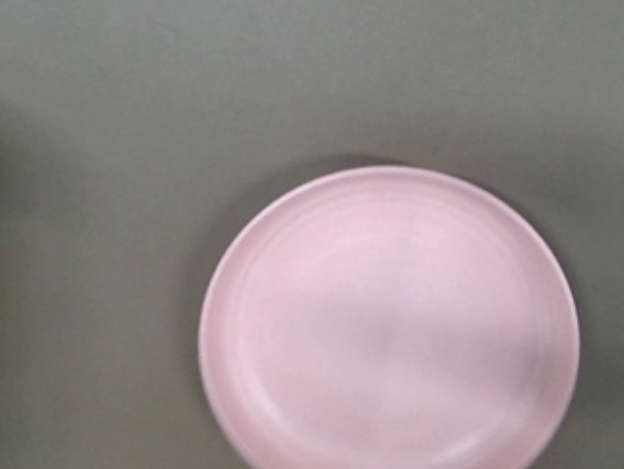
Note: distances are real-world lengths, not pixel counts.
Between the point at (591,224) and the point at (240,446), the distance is 22.7 centimetres.
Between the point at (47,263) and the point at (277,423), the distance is 15.7 centimetres.
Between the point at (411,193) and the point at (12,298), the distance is 23.2 centimetres.
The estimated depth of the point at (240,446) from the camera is 42.0 centimetres.
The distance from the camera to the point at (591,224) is 39.1 centimetres.
